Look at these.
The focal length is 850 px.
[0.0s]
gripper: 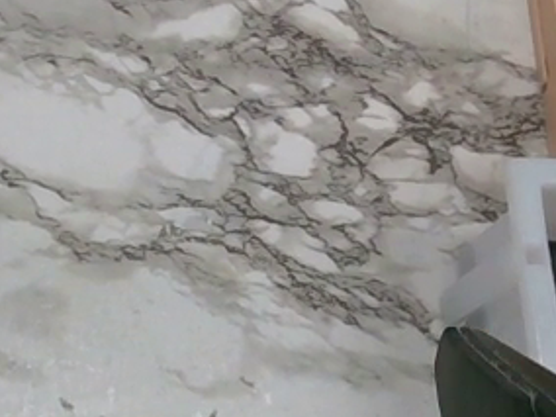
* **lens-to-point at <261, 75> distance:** 38cm
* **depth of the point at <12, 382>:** 32cm
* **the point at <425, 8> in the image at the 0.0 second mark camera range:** 41cm
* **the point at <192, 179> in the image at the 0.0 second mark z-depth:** 36cm
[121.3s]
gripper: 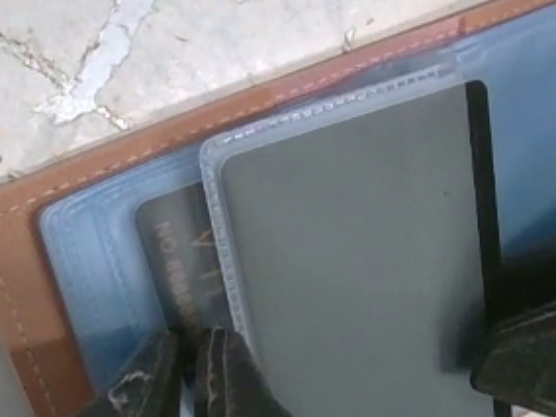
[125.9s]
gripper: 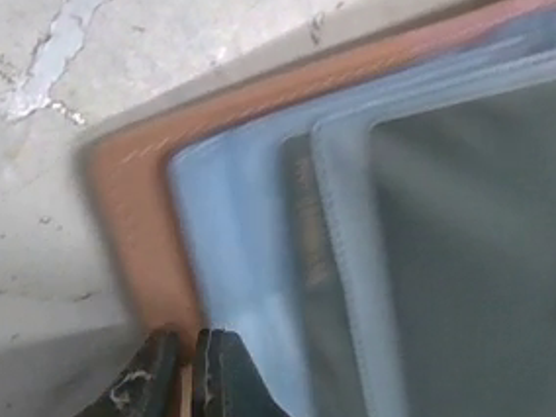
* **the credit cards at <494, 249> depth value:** 16cm
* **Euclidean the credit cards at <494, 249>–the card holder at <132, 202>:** 7cm
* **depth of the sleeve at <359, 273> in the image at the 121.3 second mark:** 16cm
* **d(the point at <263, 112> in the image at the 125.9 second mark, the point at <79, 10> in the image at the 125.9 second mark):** 4cm
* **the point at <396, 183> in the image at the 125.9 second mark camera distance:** 15cm
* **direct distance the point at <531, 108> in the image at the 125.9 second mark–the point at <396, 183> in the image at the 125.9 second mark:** 3cm
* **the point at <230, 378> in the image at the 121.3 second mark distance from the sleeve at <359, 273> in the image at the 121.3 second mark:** 5cm
